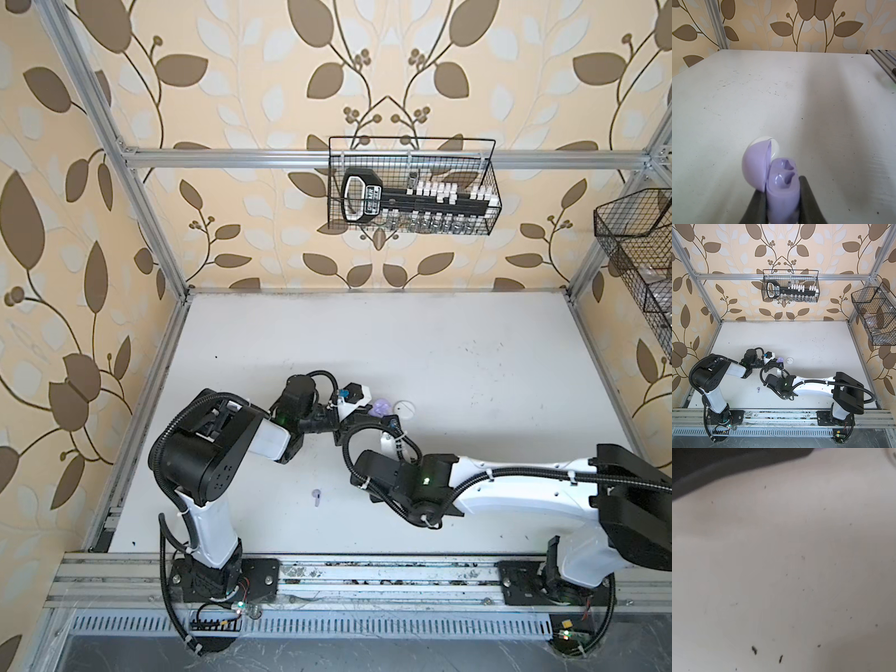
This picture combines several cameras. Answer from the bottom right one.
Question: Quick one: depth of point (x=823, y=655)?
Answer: about 15.3 centimetres

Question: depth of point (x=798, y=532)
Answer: about 17.3 centimetres

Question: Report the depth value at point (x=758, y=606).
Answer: about 16.3 centimetres

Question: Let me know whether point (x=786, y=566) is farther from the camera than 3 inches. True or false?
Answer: true

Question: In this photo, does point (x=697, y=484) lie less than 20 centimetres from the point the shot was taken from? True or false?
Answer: true

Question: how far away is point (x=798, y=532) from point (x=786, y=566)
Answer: about 2.1 centimetres

